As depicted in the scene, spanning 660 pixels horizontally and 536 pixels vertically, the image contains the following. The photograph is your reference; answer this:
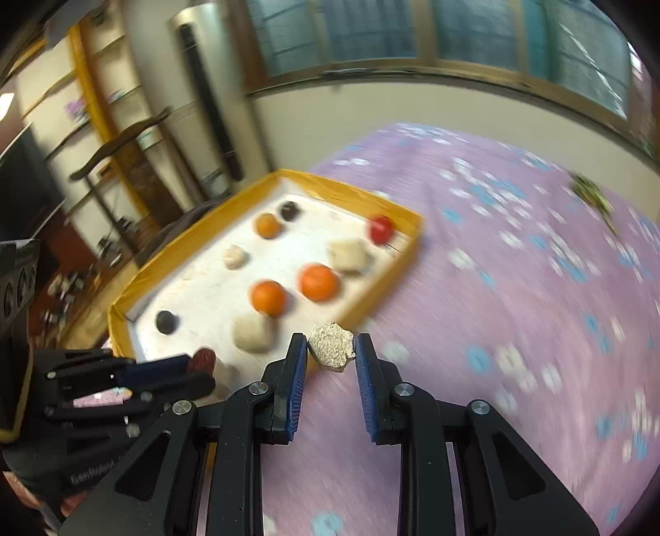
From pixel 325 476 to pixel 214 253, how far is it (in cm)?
28.3

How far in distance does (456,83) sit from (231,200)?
3.729 feet

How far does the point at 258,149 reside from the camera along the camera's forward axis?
173.0 cm

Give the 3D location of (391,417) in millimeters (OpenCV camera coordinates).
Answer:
(20, 45, 70)

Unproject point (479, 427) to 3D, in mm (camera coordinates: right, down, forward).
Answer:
(45, 45, 55)

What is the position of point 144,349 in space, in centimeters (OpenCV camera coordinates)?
(-21.0, 8.6, 22.6)

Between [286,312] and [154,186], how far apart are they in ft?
2.722

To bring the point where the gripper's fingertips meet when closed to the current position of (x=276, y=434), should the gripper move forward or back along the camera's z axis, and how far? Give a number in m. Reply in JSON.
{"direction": "back", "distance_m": 0.065}

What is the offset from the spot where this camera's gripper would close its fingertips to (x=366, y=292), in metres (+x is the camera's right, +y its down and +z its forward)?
(0.029, -0.023, 0.064)

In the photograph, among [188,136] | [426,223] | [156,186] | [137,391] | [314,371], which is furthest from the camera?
[188,136]

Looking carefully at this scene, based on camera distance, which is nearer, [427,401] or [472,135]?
[427,401]

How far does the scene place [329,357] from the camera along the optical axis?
0.117 m

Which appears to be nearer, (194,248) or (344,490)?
(344,490)

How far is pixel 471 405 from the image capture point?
65 mm

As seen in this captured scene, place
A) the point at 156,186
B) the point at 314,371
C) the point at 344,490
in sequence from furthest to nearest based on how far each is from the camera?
the point at 156,186 → the point at 314,371 → the point at 344,490

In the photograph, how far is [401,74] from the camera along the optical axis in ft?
2.962

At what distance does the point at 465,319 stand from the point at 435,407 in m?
0.155

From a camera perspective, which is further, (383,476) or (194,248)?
(194,248)

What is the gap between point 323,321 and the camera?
223mm

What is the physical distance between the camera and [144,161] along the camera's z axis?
2.146 feet

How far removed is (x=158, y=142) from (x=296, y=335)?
199.1cm

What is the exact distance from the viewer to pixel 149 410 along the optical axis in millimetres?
90

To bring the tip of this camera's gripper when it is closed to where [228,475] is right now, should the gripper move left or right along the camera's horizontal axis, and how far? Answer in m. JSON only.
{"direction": "left", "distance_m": 0.025}

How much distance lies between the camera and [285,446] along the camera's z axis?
15.6 cm

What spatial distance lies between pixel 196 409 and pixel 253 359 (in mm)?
146

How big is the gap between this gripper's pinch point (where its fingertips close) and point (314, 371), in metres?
0.076

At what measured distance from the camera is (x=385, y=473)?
13.0 cm
